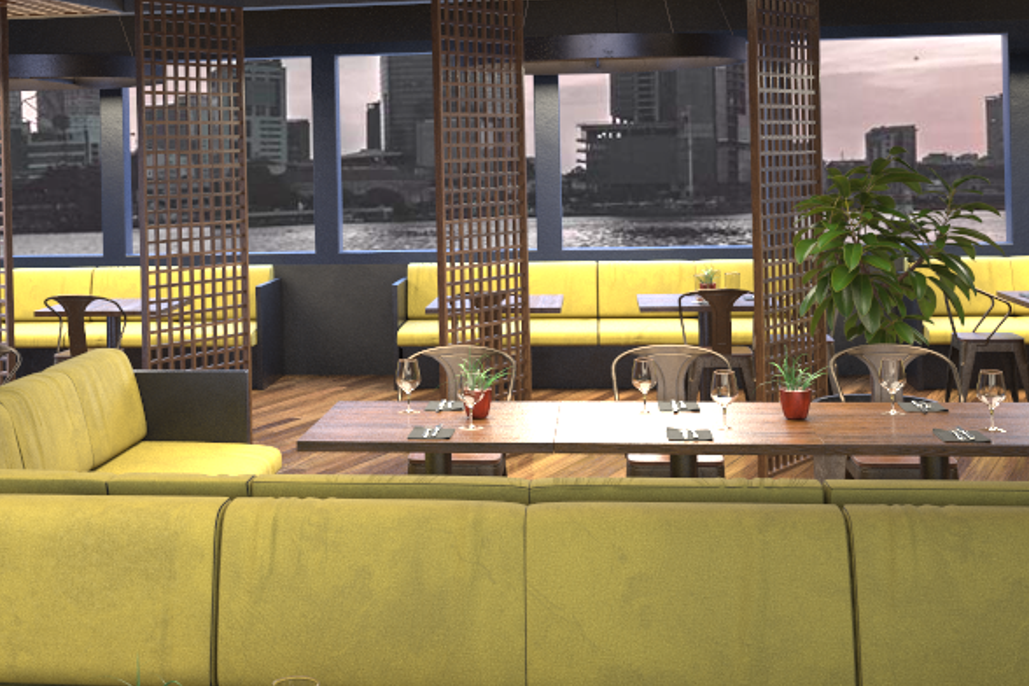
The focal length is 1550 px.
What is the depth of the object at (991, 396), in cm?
540.8
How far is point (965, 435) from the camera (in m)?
5.31
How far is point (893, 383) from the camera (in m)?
5.74
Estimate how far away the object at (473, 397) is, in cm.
569.3
